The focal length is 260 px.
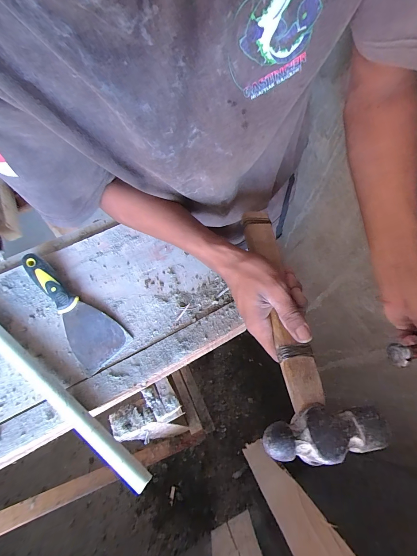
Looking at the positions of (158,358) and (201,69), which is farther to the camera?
(158,358)

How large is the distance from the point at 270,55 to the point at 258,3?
0.035 meters

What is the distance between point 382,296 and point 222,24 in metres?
0.336

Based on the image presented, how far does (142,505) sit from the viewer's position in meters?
1.049

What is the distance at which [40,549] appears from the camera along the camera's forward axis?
100.6 centimetres

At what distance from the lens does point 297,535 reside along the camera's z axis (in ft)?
1.944

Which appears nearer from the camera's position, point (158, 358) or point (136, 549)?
point (158, 358)

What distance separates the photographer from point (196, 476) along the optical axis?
1.101 meters

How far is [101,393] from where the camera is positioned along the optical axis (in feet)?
1.092

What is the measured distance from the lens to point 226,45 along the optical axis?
7.87 inches

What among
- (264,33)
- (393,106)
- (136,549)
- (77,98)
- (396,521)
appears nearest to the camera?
(264,33)

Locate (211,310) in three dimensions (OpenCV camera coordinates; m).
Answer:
(0.005, 0.048, 0.382)

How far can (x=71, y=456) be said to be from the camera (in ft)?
3.613

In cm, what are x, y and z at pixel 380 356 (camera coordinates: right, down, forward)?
(43.0, 19.6, 65.9)

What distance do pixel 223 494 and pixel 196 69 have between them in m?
1.354

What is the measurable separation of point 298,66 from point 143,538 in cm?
145.3

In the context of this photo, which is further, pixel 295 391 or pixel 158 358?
pixel 158 358

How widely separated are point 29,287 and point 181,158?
29.8 centimetres

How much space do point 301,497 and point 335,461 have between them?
64.3 centimetres

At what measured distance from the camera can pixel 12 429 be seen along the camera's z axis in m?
0.319

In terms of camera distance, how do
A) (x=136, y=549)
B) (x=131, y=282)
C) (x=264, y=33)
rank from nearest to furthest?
(x=264, y=33) < (x=131, y=282) < (x=136, y=549)

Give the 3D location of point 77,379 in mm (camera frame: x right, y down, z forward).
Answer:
(-171, 133, 344)

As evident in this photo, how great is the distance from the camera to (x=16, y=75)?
189 mm
